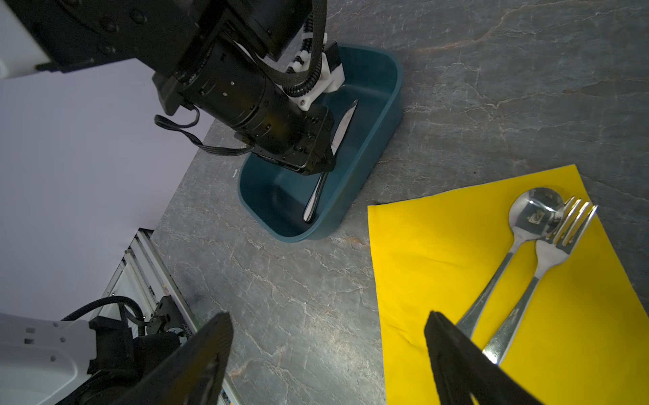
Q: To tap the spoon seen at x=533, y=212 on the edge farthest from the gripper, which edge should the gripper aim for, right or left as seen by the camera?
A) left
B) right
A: B
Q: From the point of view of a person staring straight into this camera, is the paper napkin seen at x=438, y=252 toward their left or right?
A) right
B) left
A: B
